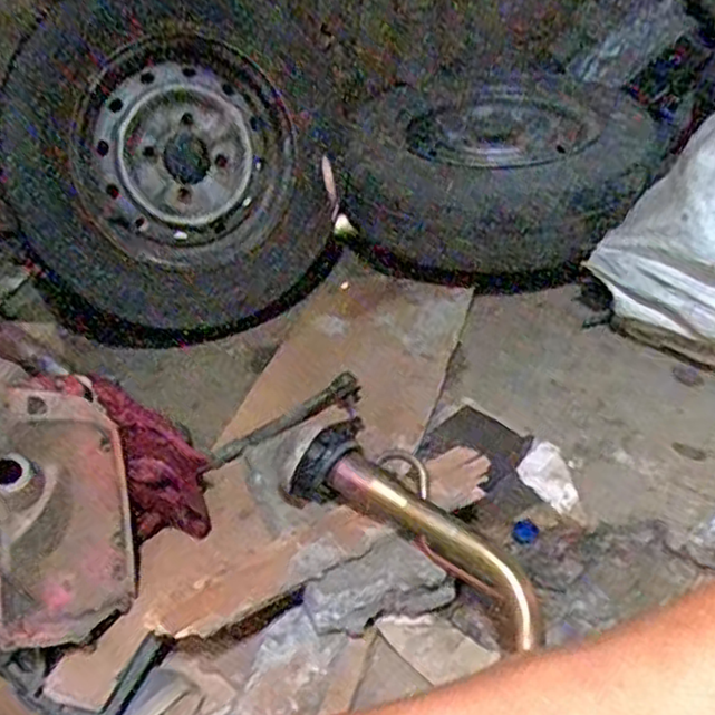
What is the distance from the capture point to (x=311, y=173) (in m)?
1.363

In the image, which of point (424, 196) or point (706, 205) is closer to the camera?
point (706, 205)

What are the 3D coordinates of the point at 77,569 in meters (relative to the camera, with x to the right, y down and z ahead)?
(-0.316, 0.239, 0.867)

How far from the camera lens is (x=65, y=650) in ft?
2.653

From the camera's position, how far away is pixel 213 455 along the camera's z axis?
1.036m

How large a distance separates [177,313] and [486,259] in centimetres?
54.4

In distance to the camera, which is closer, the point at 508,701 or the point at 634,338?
the point at 508,701

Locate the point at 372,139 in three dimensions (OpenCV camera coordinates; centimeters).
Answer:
(2.5, -38.5, 141.9)

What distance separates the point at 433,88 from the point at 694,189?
0.526 meters

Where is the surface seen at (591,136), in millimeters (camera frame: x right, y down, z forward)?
(409, -386, 1429)

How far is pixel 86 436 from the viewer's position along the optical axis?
2.913 feet

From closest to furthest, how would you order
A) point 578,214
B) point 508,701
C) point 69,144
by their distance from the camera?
point 508,701 → point 69,144 → point 578,214

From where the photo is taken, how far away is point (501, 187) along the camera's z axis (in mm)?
1436

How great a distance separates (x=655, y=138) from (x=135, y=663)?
1.208 metres

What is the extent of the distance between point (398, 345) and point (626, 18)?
78.0cm

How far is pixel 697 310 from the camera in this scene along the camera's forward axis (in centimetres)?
114.7

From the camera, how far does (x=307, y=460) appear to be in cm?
85.2

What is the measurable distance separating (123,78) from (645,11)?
962 mm

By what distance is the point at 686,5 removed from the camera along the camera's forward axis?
1.488m

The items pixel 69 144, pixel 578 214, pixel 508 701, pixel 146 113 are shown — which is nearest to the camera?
pixel 508 701

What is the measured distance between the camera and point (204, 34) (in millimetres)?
1186

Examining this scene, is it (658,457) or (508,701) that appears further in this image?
(658,457)

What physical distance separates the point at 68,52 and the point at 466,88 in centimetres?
74.9
